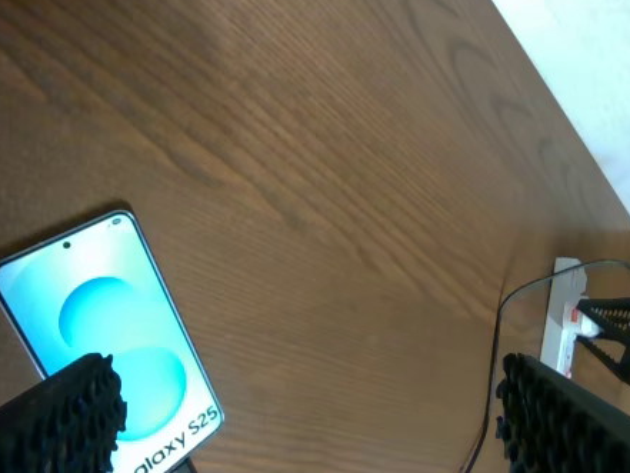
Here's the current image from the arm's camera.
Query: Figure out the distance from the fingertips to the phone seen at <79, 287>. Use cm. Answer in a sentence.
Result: The distance separating the phone seen at <79, 287> from the fingertips is 17.5 cm.
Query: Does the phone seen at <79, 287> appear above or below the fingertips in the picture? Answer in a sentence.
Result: In the picture, the phone seen at <79, 287> is above the fingertips.
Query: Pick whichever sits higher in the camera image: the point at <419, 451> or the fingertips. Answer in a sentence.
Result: In the camera image, the fingertips appear higher than the point at <419, 451>.
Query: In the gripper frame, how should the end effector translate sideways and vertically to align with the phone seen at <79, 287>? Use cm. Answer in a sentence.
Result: The sideways and vertical offset from the gripper's axis to the phone seen at <79, 287> is 11.7 cm to the left and 5.8 cm down.
